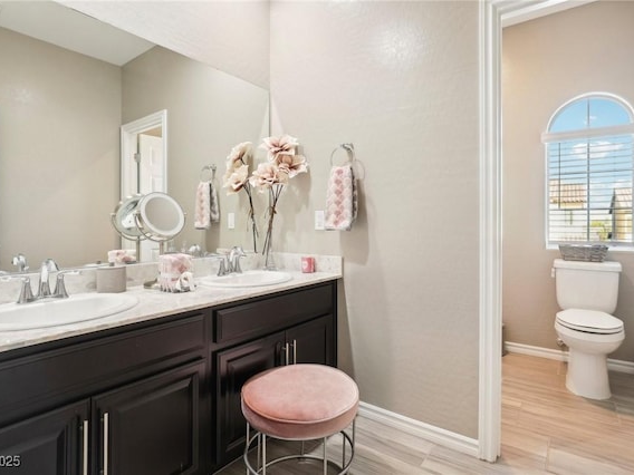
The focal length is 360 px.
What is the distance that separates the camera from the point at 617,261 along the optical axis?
2750 mm

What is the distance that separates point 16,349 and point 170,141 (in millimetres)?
1342

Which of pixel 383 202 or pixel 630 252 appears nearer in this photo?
pixel 383 202

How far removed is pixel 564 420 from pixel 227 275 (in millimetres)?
2120

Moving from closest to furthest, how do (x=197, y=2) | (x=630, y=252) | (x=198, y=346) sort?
(x=198, y=346) → (x=197, y=2) → (x=630, y=252)

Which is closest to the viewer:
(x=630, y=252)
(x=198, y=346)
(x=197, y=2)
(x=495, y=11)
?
(x=198, y=346)

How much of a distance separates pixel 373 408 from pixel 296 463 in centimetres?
59

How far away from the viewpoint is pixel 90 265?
1640 mm

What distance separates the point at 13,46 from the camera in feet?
4.63

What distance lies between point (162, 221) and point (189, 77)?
85cm

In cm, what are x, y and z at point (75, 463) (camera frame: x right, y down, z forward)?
(-72, 67, 107)

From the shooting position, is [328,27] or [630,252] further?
[630,252]

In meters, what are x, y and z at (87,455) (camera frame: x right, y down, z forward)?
(-0.70, 0.66, 1.09)

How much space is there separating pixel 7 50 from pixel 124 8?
0.59 m

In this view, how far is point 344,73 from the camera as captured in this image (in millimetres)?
2181

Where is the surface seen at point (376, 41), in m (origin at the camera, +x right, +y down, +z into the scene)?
(0.34, -1.11, 2.05)

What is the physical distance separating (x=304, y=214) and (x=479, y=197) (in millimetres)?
1072

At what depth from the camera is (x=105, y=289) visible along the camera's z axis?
1.56 m

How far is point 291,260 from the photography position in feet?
7.93

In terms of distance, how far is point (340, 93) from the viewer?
2.19 m

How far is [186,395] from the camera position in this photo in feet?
4.53

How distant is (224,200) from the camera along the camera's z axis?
2334mm

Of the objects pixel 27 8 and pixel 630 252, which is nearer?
pixel 27 8
